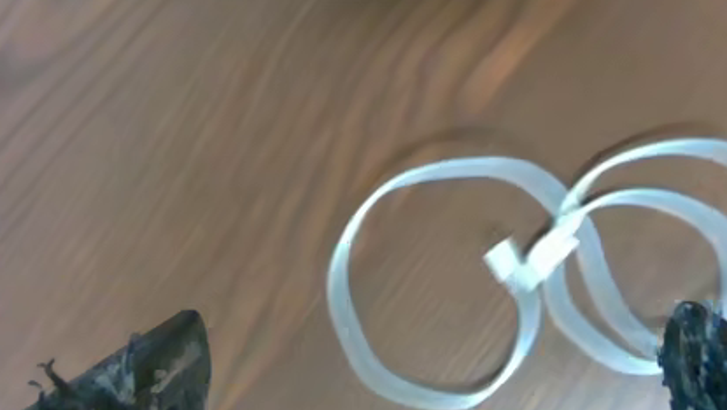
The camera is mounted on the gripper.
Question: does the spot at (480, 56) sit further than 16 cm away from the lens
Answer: Yes.

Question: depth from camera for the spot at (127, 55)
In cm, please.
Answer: The camera is 38.2 cm from the spot at (127, 55).

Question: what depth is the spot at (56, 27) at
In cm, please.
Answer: 40.2 cm or so.

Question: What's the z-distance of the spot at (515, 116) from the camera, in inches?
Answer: Roughly 11.6 in from the viewpoint.

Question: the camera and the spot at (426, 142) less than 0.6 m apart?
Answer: Yes.

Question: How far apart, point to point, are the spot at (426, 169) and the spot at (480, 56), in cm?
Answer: It comes to 6.8 cm.

